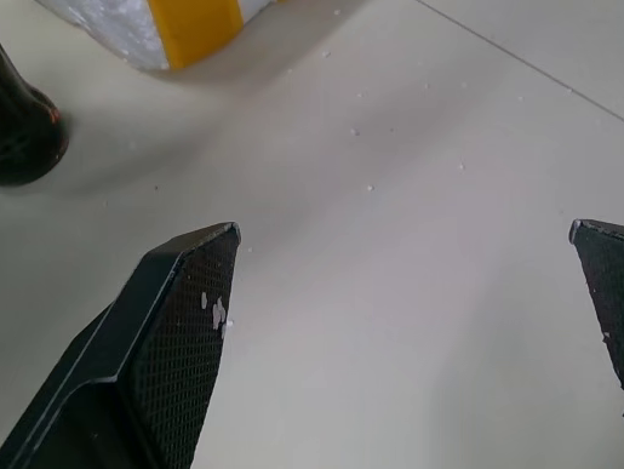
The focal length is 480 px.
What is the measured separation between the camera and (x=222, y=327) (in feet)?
0.296

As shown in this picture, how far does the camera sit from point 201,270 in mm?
81

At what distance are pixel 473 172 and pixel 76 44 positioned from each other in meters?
0.259

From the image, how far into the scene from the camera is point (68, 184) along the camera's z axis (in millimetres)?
258

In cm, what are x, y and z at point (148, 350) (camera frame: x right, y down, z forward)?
(-2.1, 1.5, 6.3)

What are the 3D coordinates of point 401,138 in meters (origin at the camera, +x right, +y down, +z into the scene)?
(0.052, -0.055, 0.269)

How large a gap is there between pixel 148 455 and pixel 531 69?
0.311m

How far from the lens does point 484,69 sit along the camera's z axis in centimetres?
29.4

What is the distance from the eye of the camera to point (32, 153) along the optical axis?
247 millimetres

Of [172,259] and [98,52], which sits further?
[98,52]

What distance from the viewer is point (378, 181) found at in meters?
0.257

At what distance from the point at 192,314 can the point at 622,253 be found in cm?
7.4

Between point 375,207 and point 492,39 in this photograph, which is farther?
point 492,39

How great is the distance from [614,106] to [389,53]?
0.143 meters

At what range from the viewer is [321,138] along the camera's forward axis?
0.886 ft

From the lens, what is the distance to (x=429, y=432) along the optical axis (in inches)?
7.42

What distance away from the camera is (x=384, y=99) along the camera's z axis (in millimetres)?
283

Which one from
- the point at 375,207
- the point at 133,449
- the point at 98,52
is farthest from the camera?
the point at 98,52

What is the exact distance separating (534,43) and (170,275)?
1.043 ft

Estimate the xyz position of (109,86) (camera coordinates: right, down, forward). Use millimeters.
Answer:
(-122, -89, 288)

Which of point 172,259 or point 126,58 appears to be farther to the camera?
point 126,58

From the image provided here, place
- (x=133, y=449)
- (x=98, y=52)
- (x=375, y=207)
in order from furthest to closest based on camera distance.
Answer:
(x=98, y=52) > (x=375, y=207) > (x=133, y=449)

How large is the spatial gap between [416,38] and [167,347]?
295 millimetres
